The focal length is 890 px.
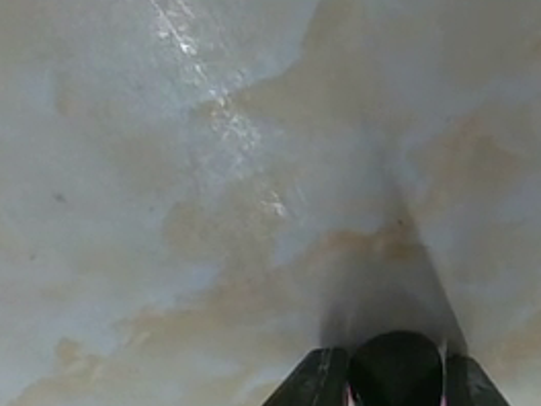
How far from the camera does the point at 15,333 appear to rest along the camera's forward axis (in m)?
0.160

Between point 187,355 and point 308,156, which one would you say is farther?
point 187,355

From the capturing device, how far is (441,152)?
122 millimetres

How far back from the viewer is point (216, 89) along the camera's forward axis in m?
0.123

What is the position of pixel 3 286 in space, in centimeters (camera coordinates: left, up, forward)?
(4.4, -1.4, 15.4)

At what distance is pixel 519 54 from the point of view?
111 millimetres

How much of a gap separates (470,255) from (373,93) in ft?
0.099

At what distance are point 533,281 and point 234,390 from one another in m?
0.058

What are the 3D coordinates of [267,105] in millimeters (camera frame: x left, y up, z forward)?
(0, 13, 123)

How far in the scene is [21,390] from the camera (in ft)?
0.554

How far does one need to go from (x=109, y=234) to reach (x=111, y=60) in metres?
0.030

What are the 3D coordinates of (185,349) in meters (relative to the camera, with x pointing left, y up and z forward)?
(0.014, -0.025, 0.154)

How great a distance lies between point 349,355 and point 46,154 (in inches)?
2.26

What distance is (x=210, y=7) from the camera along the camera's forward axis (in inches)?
4.60

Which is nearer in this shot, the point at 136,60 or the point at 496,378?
the point at 136,60

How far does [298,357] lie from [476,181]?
4.7 centimetres

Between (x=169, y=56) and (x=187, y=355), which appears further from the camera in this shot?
(x=187, y=355)

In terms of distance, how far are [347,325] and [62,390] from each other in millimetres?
57

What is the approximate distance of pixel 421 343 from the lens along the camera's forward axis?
14.1 cm

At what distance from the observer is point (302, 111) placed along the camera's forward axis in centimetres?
12.3

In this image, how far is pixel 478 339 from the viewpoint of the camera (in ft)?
0.460
